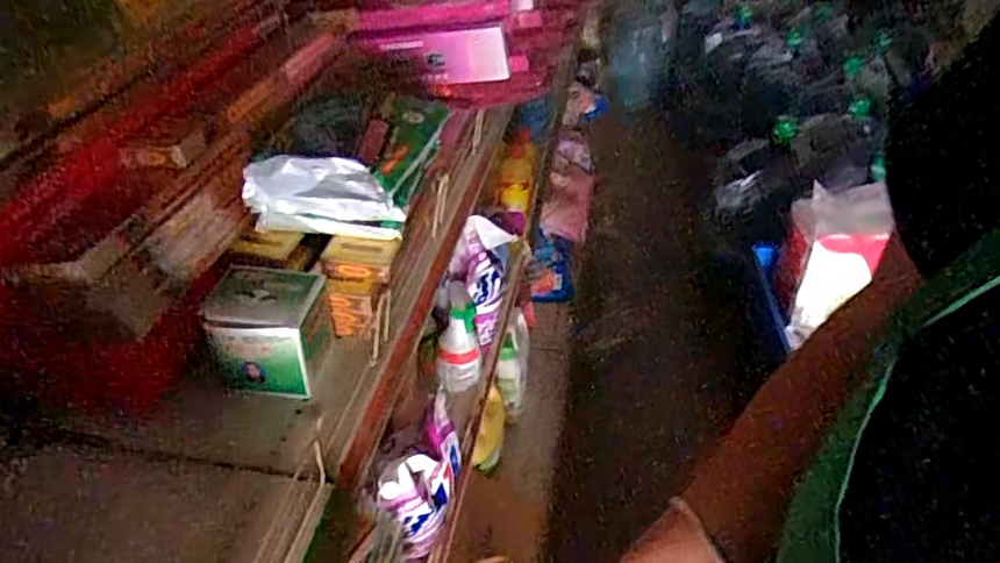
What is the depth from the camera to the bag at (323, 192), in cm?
60.4
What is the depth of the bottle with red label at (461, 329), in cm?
105.2
